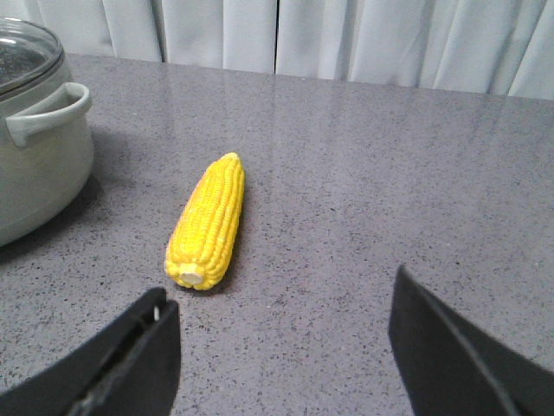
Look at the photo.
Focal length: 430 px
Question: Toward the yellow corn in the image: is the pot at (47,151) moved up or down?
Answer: down

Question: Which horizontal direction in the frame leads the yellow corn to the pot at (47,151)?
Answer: left

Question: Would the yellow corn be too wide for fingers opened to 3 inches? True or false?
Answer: false

